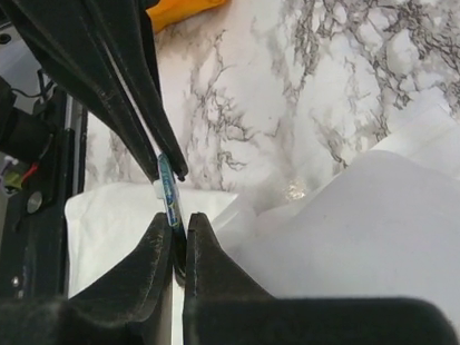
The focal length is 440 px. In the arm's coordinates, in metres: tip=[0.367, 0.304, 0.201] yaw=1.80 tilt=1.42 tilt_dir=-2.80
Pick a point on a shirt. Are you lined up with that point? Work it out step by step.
Shirt: at (422, 230)
Going straight down, the gripper lands at: (356, 309)
Gap right in the image ≈ 0.051 m
Gap up in the image ≈ 0.041 m
Image right, in the arm's axes = (cos(yaw), sin(yaw)) = (cos(1.80), sin(1.80)) = (-0.227, 0.974)
Image up, in the arm's axes = (-sin(yaw), cos(yaw)) = (-0.974, -0.227)
Move = gap right × image right + gap up × image up = 0.051 × (-0.227, 0.974) + 0.041 × (-0.974, -0.227) = (-0.052, 0.040) m
Target = tip + move = (0.367, 0.304) + (-0.052, 0.040) = (0.315, 0.344) m
Length of the move = √((-0.052)² + 0.040²) = 0.066 m
Lined up (within 0.02 m)? 0.066 ≥ 0.02, so no
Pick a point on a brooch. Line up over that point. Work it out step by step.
Brooch: at (168, 183)
Going straight down, the gripper lands at: (356, 309)
Gap right in the image ≈ -0.001 m
Gap up in the image ≈ 0.012 m
Image right, in the arm's axes = (cos(yaw), sin(yaw)) = (cos(1.80), sin(1.80)) = (-0.227, 0.974)
Image up, in the arm's axes = (-sin(yaw), cos(yaw)) = (-0.974, -0.227)
Move = gap right × image right + gap up × image up = -0.001 × (-0.227, 0.974) + 0.012 × (-0.974, -0.227) = (-0.011, -0.004) m
Target = tip + move = (0.367, 0.304) + (-0.011, -0.004) = (0.356, 0.300) m
Length of the move = √((-0.011)² + (-0.004)²) = 0.012 m
Lined up already (within 0.02 m)? 0.012 < 0.02, so yes
